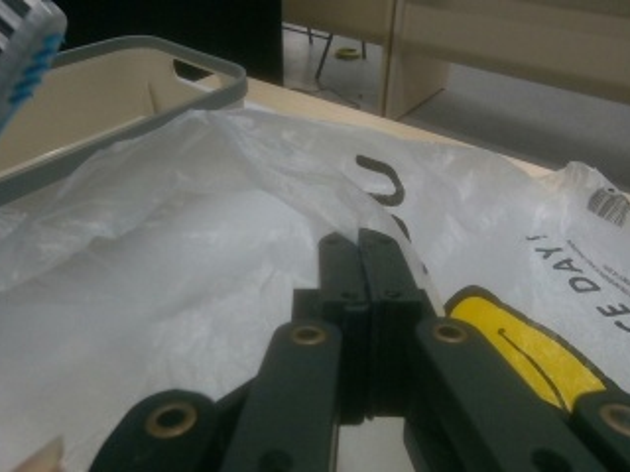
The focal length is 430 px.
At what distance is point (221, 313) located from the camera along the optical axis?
28.4cm

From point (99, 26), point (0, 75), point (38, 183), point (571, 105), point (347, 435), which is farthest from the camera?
point (571, 105)

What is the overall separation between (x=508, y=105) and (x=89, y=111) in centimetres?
204.4

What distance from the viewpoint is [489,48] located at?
1467mm

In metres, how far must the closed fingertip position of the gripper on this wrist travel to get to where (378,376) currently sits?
0.040

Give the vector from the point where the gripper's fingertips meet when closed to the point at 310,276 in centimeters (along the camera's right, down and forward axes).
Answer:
(-1.3, 2.2, 19.3)

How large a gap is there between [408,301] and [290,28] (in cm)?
312.3

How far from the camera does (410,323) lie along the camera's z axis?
2.98 inches

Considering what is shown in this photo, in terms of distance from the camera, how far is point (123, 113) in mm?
485

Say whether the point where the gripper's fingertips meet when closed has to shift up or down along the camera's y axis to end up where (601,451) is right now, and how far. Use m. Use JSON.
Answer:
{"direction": "down", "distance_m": 0.019}

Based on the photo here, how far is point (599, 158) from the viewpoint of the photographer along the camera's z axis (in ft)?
5.580

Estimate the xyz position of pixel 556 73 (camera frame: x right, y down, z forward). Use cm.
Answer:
(78.5, -52.9, 138.3)

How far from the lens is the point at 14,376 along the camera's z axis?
25.2cm

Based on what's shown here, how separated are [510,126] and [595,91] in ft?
1.798

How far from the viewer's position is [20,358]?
0.261m

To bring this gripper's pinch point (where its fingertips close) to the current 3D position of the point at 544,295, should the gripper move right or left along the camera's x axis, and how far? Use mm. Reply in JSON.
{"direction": "right", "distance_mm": 132}

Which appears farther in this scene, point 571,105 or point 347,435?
point 571,105

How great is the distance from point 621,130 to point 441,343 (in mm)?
2290

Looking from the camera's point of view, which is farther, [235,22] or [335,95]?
[335,95]

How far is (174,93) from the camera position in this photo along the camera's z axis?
18.38 inches

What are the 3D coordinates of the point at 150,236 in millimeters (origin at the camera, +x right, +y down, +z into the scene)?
(-130, 1, 338)

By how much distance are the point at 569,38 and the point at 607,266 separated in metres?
1.354

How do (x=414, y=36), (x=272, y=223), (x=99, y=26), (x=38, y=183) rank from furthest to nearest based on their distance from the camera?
(x=414, y=36) > (x=99, y=26) > (x=272, y=223) > (x=38, y=183)

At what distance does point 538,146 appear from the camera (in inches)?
69.64

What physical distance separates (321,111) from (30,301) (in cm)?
40.1

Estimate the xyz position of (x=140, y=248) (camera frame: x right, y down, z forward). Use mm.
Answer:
(-134, 10, 330)

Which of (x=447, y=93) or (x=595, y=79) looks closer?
(x=595, y=79)
